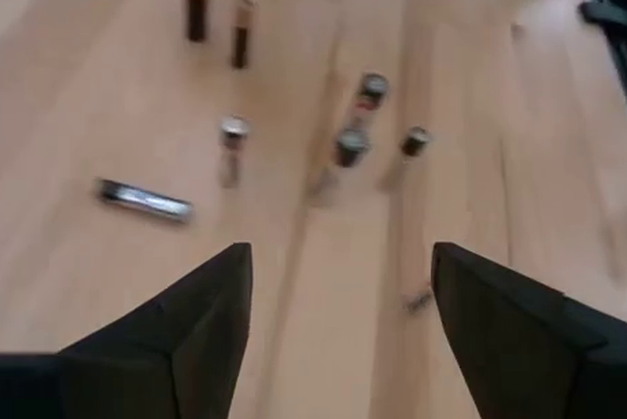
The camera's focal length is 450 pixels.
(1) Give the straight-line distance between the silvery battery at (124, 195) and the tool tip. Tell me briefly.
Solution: The silvery battery at (124, 195) is located 5.3 in from the end effector's fingertips.
